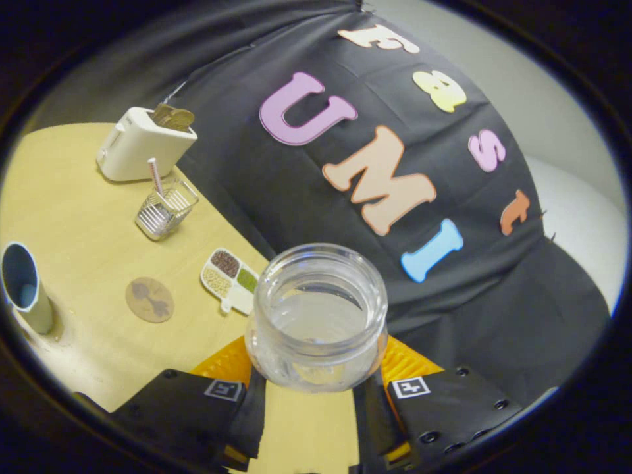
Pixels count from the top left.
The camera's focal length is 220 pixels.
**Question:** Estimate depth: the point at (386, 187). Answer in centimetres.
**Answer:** 69.5 cm

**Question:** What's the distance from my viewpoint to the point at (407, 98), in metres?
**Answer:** 0.587 m

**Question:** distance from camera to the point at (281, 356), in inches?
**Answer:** 3.2 in

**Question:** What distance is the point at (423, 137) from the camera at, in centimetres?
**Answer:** 62.6 cm

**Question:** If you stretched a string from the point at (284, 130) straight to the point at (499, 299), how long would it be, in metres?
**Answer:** 1.207 m

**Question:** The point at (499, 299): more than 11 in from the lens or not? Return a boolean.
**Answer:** true

